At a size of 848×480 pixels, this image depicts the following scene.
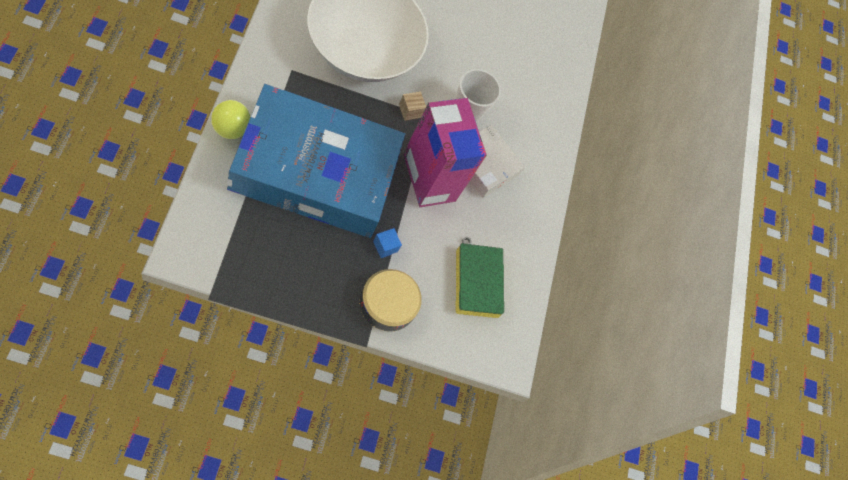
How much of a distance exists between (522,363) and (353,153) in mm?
395

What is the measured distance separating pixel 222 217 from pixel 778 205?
1.824 meters

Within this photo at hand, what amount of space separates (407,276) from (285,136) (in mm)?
267

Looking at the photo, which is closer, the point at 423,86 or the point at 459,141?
the point at 459,141

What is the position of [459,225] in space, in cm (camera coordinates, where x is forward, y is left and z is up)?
(132.4, -5.5, 2.2)

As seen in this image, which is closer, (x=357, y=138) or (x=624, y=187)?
(x=357, y=138)

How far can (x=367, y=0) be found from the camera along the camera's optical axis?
1.407 meters

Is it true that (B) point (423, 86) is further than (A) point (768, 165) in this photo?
No

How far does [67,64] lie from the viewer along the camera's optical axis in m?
2.110

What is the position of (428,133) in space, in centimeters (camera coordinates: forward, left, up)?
(122.7, -0.6, 15.2)

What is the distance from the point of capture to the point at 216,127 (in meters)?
1.247

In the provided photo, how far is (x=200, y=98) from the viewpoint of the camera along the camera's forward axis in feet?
7.102

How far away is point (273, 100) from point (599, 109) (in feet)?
3.319

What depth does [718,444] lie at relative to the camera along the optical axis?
2157 millimetres

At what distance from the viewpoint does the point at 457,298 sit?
1265mm

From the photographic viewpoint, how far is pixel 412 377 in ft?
6.646

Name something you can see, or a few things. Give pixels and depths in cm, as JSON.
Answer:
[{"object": "cup", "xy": [479, 91], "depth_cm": 138.5}, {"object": "box", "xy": [444, 152], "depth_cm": 118.3}]

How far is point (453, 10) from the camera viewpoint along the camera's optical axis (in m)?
1.480
